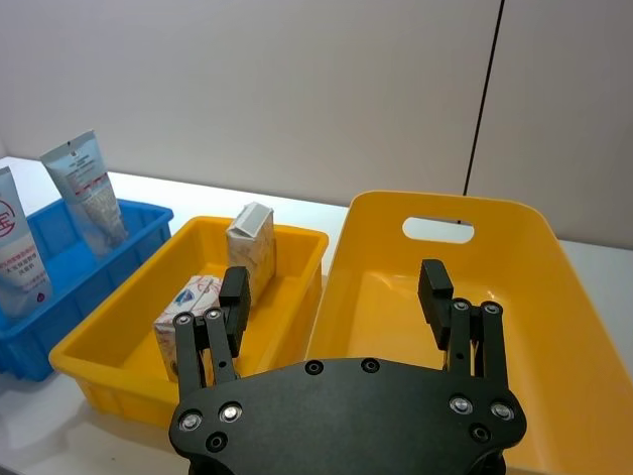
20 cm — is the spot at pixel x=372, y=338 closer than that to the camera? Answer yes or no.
no
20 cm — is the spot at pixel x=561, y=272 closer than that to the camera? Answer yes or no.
no
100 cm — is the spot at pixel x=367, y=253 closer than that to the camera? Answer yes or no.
yes
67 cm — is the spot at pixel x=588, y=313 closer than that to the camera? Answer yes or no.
yes
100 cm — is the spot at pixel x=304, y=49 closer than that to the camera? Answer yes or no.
yes
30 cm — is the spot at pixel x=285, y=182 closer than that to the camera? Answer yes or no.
no
